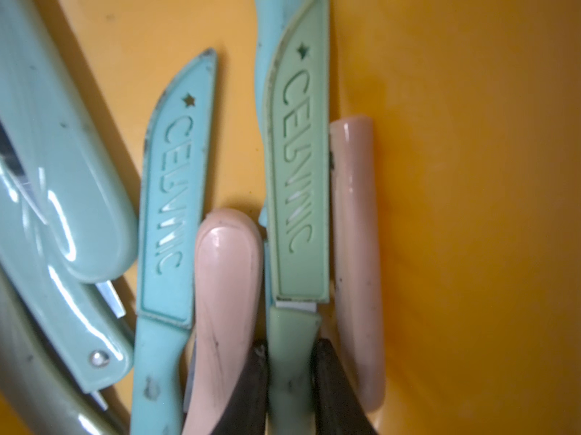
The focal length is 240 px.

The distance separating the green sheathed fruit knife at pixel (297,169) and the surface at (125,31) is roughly 6.5 cm.
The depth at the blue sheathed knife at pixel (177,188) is 7.7 cm.
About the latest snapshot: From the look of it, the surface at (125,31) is 7.2 cm from the camera.
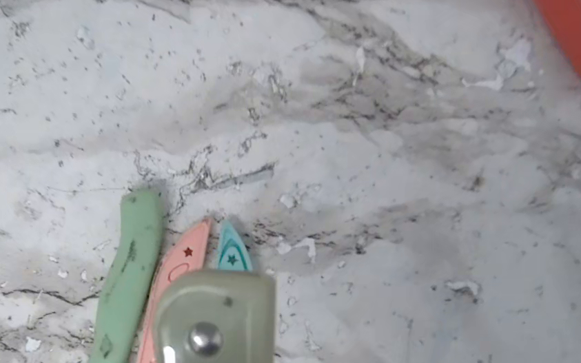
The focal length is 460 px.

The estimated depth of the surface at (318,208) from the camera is 20.3 cm.
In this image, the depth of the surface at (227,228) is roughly 19.2 cm.
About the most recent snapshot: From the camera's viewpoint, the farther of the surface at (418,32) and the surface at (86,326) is the surface at (418,32).
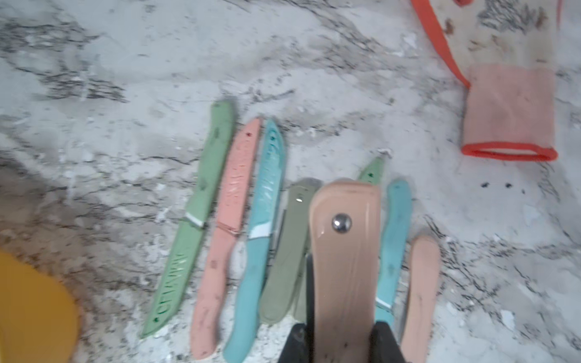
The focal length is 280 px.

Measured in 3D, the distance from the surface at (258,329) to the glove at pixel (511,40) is 28.7 cm.
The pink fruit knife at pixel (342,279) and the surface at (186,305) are 18.3 cm apart.
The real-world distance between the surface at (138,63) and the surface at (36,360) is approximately 20.0 cm.
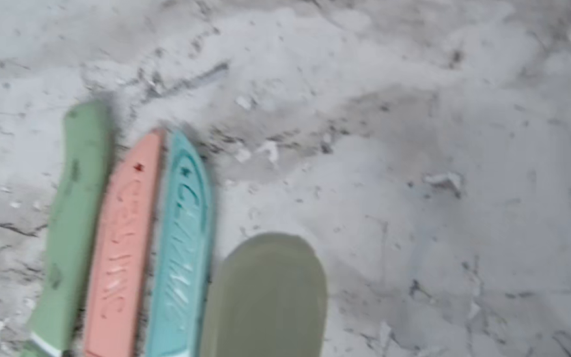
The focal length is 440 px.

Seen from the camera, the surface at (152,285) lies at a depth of 16.1 cm.
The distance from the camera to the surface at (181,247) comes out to 15.7 cm.
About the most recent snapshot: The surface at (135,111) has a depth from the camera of 17.3 cm.
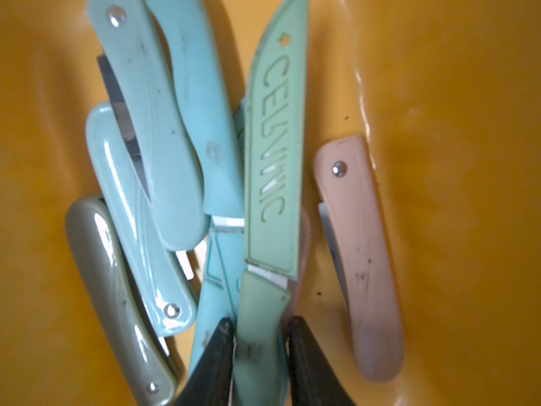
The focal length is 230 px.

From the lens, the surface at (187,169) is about 8.7 cm away.
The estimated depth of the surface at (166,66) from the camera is 8.3 cm.
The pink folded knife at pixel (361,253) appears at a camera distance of 9.5 cm.
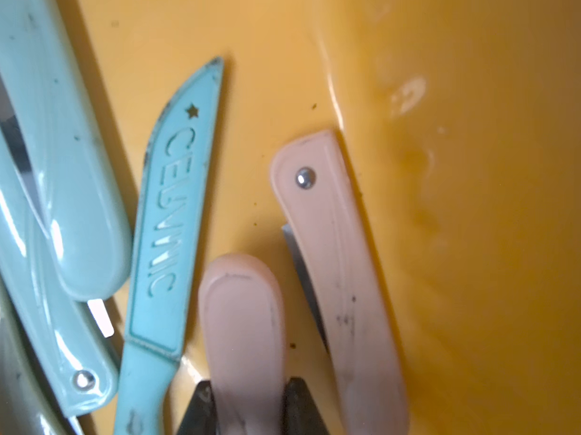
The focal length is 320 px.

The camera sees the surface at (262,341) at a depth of 8.1 cm.
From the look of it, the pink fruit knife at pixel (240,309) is 7.9 cm from the camera.
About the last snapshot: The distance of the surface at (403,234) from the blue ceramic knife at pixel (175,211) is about 6.8 cm.
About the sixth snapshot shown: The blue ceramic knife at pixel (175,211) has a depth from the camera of 9.2 cm.
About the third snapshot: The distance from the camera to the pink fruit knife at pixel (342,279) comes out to 8.1 cm.
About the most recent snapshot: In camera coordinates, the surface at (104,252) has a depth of 8.6 cm.
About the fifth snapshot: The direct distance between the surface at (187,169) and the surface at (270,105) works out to 4.1 cm.
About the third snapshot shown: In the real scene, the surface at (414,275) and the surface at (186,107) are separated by 21.7 cm, point to point.
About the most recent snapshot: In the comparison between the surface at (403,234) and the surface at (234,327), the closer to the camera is the surface at (234,327).
